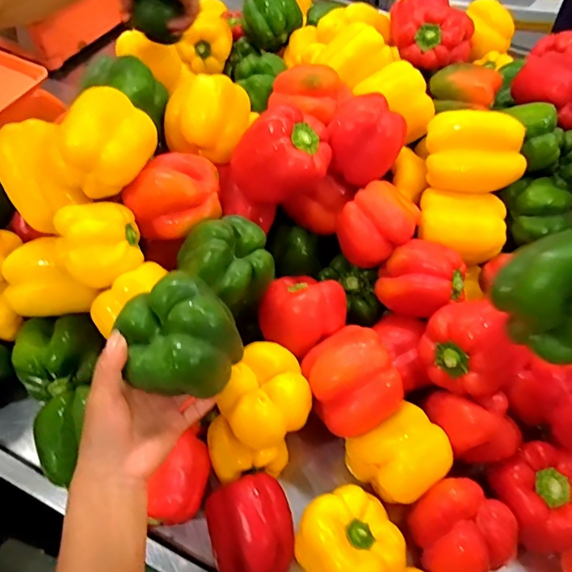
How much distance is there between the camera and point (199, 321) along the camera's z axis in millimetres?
351

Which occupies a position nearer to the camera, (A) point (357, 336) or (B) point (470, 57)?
(A) point (357, 336)

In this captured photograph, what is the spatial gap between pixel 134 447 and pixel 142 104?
1.207ft

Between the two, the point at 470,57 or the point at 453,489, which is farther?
the point at 470,57

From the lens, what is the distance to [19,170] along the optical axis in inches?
19.03

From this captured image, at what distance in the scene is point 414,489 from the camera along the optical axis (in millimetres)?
461

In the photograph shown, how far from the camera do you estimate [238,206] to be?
0.55 metres

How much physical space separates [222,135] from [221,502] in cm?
38.9

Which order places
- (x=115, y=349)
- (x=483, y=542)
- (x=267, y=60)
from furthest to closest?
(x=267, y=60) > (x=483, y=542) > (x=115, y=349)

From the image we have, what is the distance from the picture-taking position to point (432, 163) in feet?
1.83

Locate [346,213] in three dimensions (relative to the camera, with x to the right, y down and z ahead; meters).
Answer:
(0.067, -0.081, 0.528)

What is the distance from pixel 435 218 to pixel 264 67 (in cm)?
31.3

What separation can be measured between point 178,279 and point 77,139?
7.13 inches

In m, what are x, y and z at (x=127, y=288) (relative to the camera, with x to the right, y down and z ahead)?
(-0.154, 0.003, 0.456)

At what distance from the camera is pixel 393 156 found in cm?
53.1

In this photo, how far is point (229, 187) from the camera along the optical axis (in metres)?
0.55

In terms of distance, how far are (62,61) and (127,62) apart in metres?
0.47

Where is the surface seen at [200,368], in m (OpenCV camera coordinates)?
(-0.063, 0.061, 0.347)

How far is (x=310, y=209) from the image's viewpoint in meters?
0.57

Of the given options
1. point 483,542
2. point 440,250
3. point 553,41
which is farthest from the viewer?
point 553,41

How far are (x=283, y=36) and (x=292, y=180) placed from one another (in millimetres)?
451

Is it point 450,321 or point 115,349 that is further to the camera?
point 450,321

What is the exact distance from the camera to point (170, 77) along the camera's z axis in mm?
800
